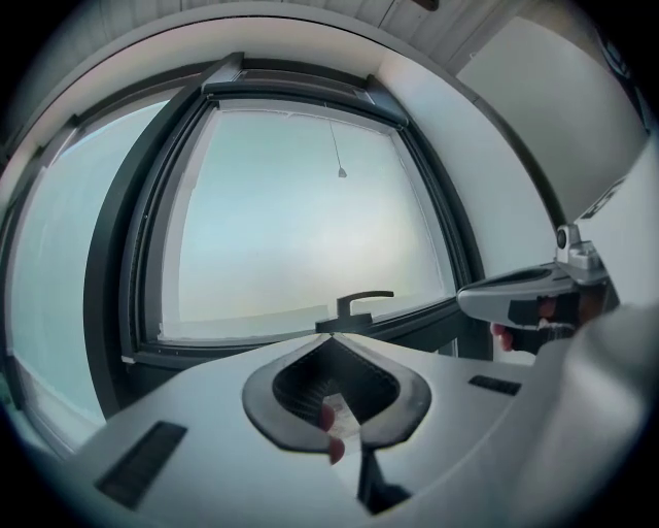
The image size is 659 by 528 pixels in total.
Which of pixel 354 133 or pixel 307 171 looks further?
pixel 354 133

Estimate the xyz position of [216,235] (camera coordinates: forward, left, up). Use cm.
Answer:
(28.8, 24.0, 5.5)

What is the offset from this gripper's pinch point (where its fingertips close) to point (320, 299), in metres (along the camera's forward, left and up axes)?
(0.208, 0.026, -0.026)

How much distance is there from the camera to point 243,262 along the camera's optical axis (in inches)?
11.52

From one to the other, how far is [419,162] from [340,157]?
31.3 cm

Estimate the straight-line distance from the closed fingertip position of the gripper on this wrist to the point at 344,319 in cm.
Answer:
18.7

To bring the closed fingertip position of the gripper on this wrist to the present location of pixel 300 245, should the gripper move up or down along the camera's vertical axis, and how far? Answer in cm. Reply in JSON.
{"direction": "up", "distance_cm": 8.8}

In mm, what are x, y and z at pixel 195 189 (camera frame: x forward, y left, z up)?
(292, 330, 178)

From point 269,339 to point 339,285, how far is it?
7.05 inches

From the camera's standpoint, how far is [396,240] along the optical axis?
42.9 centimetres

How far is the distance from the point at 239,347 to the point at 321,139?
62.4cm

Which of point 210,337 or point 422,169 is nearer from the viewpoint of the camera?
point 210,337

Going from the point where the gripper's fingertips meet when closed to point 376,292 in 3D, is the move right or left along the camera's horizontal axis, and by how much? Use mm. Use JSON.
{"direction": "right", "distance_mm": 91}

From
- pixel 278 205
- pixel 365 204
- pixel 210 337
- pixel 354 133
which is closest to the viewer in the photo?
pixel 210 337

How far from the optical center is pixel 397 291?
1.261 ft

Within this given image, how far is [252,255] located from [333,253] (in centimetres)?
17.5

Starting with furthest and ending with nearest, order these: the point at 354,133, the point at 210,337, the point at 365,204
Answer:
1. the point at 354,133
2. the point at 365,204
3. the point at 210,337

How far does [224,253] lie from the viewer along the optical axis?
0.936 ft

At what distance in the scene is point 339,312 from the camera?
0.295 meters

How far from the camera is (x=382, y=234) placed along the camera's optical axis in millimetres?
419

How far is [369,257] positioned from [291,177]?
29.2 centimetres

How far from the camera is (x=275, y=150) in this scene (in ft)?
1.283

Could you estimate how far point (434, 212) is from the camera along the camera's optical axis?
1.519 ft

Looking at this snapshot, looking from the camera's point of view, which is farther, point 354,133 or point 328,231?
point 354,133

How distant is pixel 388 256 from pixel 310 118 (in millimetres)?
604

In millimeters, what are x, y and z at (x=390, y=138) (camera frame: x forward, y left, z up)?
(597, -291, 582)

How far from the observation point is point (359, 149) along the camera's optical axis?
19.89 inches
